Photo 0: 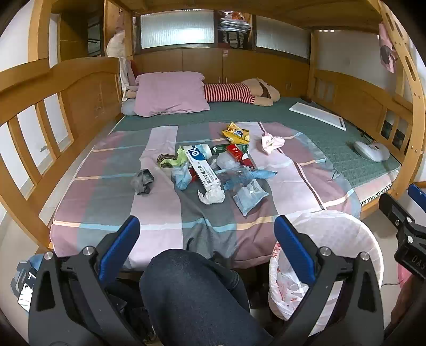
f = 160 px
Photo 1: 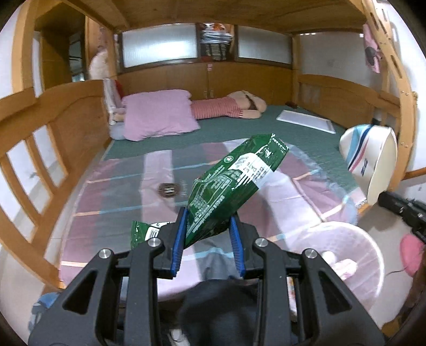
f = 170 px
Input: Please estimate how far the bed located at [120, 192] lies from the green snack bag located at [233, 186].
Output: About 57.6 cm.
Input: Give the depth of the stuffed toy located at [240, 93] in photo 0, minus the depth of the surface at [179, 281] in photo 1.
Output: 87.5 cm.
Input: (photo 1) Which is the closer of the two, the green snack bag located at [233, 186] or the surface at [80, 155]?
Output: The green snack bag located at [233, 186].
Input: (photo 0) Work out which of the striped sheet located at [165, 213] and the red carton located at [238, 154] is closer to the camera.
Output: The striped sheet.
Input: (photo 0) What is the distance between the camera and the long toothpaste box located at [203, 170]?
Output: About 42.3 cm.
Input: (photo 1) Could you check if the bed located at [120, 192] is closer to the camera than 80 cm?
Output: Yes.
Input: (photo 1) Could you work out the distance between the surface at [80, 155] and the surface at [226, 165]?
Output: About 81.2 cm.
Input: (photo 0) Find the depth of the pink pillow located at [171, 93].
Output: About 98.1 cm.
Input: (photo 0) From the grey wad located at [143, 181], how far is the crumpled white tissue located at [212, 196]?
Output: About 19.1 cm.
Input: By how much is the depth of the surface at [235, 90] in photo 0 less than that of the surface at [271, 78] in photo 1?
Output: 37.7 cm.
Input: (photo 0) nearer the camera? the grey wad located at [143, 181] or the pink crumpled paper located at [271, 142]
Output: The grey wad.
